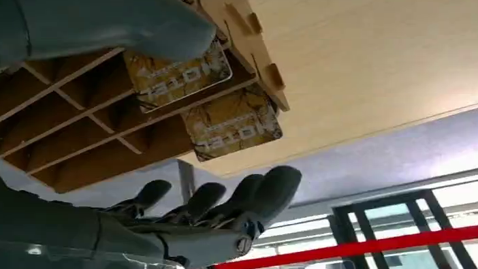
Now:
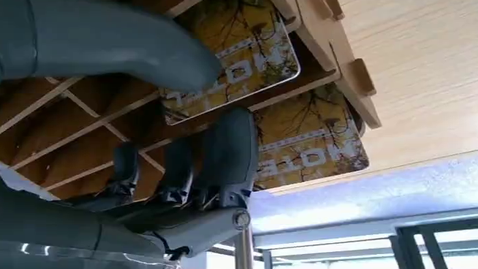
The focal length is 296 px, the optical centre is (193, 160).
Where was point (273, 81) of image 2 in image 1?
[215, 81]
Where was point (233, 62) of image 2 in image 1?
[187, 68]
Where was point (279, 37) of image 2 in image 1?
[217, 51]
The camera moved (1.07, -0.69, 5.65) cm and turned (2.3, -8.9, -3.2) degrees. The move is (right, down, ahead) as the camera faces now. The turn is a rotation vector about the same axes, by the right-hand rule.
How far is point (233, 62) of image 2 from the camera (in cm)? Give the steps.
Same point in image 1: (187, 68)
Lens distortion: small
With the camera's turn undone = (187, 68) rotated by (-2.3, 8.9, 3.2) degrees = (238, 81)
Parallax in y = 81 - 62 = 19 px
Pixels from centre = 81 - 160 = -79 px
Depth = (focal length * move down - pixels from centre * move ahead) / parallax = (296 * (-0.69) - (-79) * 5.65) / 19 = (-204.24 - (-446.35)) / 19 = 242.11 / 19 = 12.7 cm
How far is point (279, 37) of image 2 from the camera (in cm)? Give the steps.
Same point in image 1: (217, 51)
Lens distortion: small
With the camera's turn undone = (217, 51) rotated by (-2.3, 8.9, 3.2) degrees = (269, 64)
Parallax in y = 64 - 37 = 27 px
Pixels from centre = 64 - 160 = -96 px
Depth = (focal length * move down - pixels from centre * move ahead) / parallax = (296 * (-0.69) - (-96) * 5.65) / 27 = (-204.24 - (-542.4)) / 27 = 338.16 / 27 = 12.5 cm
